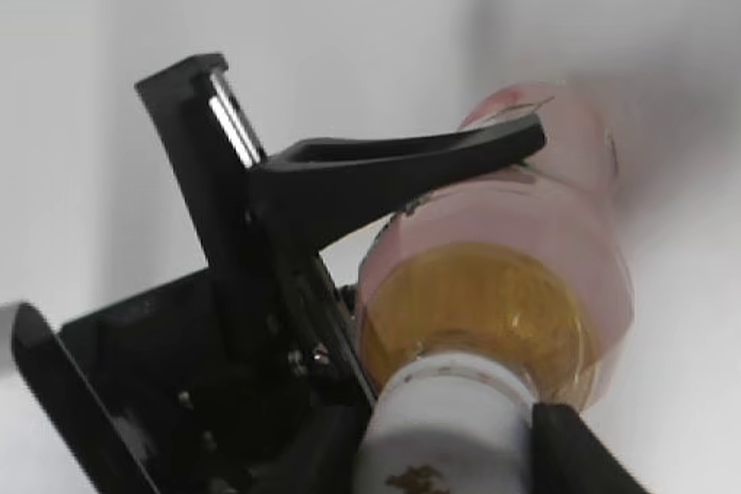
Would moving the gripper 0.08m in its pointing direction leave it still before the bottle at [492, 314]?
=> nope
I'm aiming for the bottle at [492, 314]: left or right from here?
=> right
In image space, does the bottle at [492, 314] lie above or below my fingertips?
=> above
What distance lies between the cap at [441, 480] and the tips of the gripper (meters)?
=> 0.005m
